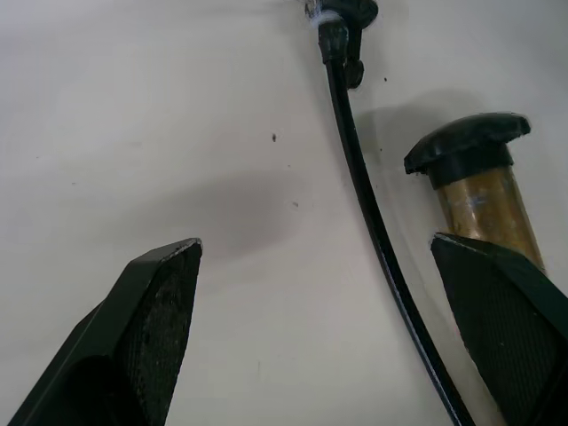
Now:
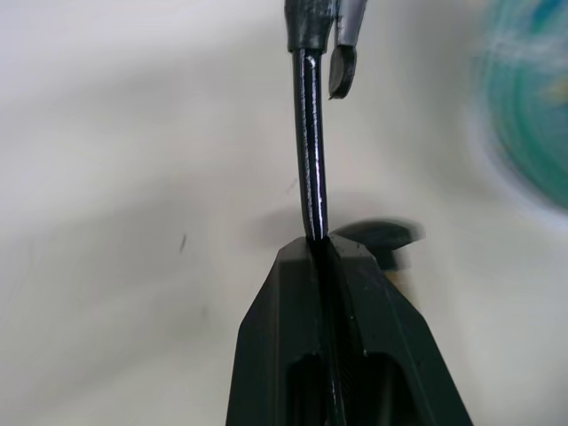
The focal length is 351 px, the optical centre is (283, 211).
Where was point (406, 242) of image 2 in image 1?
[515, 140]
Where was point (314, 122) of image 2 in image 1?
moved
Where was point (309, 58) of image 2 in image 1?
moved
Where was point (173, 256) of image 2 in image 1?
[269, 157]
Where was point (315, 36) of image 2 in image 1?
moved
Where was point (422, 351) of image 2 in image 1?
on the gripper
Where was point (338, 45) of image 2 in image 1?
on the gripper
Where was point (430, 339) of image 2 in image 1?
on the gripper
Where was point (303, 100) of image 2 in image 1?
moved
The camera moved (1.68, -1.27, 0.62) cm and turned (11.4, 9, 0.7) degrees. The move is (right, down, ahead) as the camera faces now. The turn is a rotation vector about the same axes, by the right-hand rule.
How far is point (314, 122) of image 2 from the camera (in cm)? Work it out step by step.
In image 1: it moved, so can't triangulate
Depth ≈ 8.5 cm
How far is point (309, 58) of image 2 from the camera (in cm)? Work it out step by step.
In image 1: it moved, so can't triangulate
Depth ≈ 8.0 cm
